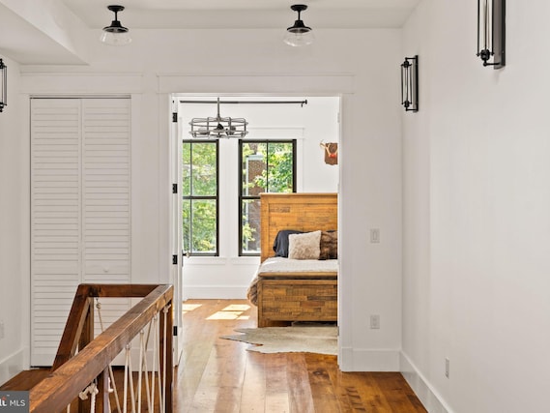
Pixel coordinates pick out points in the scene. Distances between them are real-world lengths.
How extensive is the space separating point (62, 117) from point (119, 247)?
3.63 feet

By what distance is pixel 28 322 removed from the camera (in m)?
5.24

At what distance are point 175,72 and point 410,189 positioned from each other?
1997 mm

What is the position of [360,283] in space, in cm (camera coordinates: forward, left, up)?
(523, -66, -60)

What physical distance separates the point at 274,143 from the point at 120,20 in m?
4.40

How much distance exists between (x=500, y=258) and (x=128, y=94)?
3320 mm

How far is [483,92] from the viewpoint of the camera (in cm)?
313

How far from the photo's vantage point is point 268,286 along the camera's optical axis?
6.99 meters

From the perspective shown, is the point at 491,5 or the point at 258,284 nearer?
the point at 491,5

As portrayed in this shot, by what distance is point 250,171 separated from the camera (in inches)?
361

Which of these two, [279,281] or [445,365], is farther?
[279,281]

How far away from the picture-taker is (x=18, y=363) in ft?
16.8

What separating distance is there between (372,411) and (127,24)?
3263mm

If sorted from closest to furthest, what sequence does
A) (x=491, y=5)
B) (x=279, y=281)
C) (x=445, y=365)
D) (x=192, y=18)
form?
(x=491, y=5) < (x=445, y=365) < (x=192, y=18) < (x=279, y=281)

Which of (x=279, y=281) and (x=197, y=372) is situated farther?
(x=279, y=281)

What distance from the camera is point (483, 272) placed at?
3.12m

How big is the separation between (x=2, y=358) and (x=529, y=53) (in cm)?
411

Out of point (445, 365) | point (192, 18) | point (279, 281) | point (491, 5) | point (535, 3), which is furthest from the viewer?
point (279, 281)

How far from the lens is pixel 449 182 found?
3732 mm

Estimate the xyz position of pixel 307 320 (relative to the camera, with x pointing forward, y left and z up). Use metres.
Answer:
(6.99, -0.34, -1.19)

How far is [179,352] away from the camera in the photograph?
219 inches

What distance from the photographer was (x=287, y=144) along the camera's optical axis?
917cm

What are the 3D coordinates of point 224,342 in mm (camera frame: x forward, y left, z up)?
(6291, 471, -1277)
